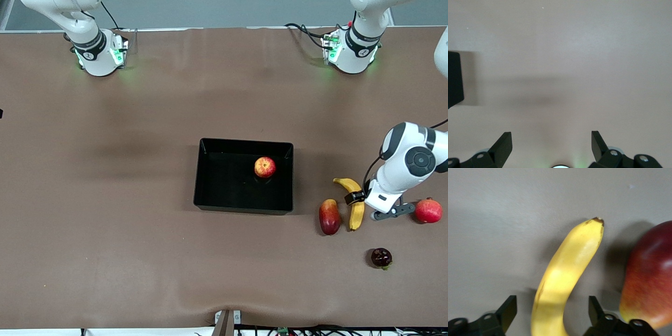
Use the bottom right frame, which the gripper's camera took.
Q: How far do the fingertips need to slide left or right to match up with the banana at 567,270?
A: 0.7 inches right
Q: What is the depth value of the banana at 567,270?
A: About 5.5 inches
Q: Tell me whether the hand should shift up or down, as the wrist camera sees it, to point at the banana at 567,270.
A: Up
